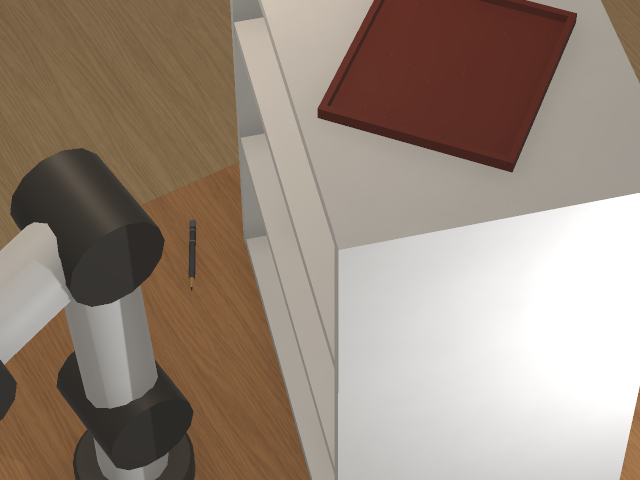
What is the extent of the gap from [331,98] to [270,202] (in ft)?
1.453

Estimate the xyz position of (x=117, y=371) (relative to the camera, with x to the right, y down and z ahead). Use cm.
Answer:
(-20.7, 13.5, 199.7)

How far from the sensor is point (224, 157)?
3353 mm

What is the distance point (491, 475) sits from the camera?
204.6 centimetres

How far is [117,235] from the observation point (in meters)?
1.809

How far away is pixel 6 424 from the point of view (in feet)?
7.453

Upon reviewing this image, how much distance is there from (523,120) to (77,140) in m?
1.714

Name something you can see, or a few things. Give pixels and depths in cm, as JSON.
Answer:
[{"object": "pencil", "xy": [192, 252], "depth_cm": 242.0}]

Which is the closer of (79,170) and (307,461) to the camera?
(79,170)

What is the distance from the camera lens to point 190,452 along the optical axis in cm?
220.5

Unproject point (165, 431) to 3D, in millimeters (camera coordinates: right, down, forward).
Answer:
(-166, 206, 2093)

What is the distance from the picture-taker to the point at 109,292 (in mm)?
1862

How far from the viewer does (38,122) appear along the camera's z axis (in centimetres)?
340.7

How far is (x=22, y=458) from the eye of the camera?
2242 millimetres

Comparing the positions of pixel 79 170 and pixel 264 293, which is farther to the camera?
pixel 264 293

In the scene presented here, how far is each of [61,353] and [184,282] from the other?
0.584ft

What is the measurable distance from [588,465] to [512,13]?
0.515 meters

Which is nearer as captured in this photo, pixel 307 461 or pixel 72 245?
pixel 72 245
